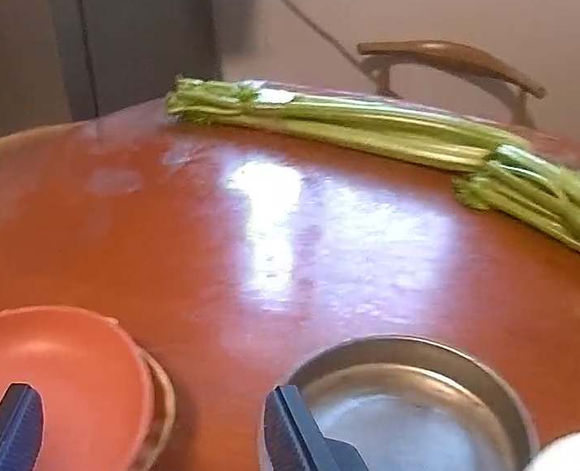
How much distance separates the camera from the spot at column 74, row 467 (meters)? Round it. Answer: 0.19 meters
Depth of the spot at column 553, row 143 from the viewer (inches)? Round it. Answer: 24 inches
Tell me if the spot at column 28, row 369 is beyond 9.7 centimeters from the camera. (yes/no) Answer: yes
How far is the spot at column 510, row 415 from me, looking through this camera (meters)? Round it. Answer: 0.24 meters
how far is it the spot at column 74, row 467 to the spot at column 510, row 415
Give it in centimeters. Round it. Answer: 21 centimeters
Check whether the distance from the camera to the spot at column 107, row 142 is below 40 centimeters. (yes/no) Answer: no
